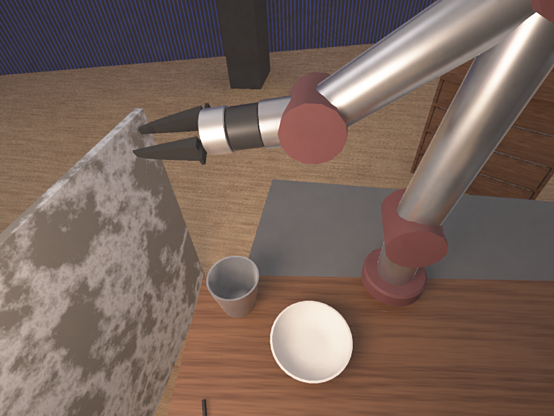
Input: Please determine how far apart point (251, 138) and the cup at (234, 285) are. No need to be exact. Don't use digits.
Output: twelve inches
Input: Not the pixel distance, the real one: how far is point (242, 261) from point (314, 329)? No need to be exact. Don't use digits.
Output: seven inches
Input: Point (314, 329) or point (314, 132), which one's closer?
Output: point (314, 132)
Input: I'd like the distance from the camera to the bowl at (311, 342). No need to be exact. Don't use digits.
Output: twenty inches
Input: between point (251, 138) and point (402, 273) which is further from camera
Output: point (402, 273)
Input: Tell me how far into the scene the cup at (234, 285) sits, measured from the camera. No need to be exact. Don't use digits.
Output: twenty-three inches
